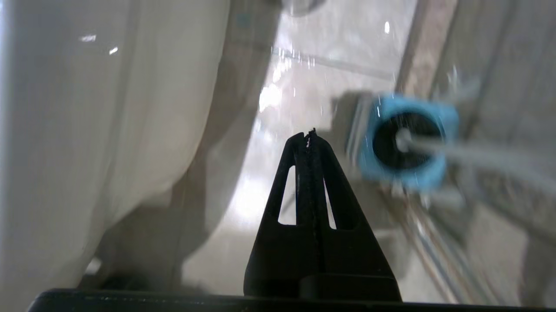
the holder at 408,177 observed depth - 34.8cm
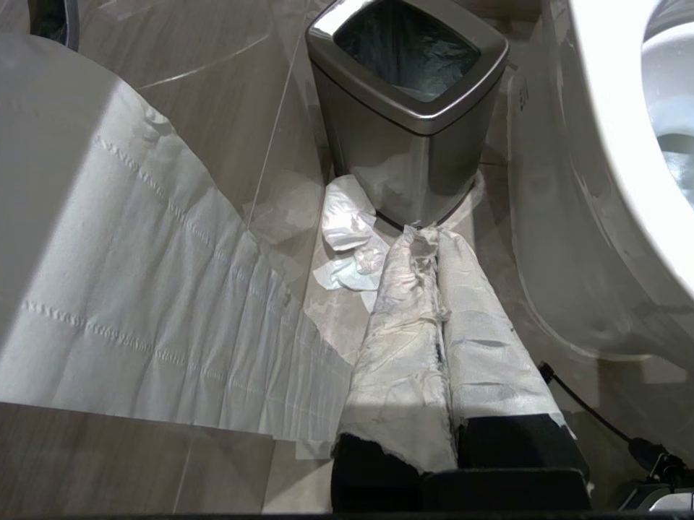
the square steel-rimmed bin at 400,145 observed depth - 56.9cm
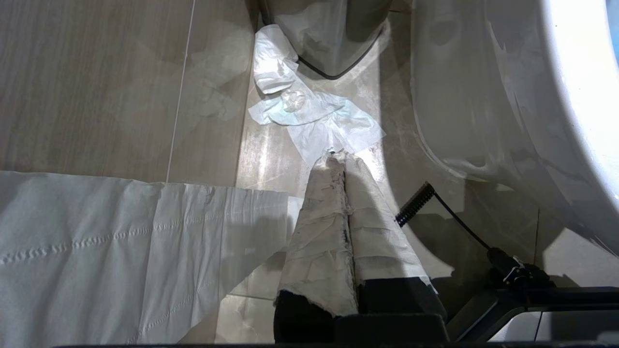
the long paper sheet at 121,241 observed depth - 12.7cm
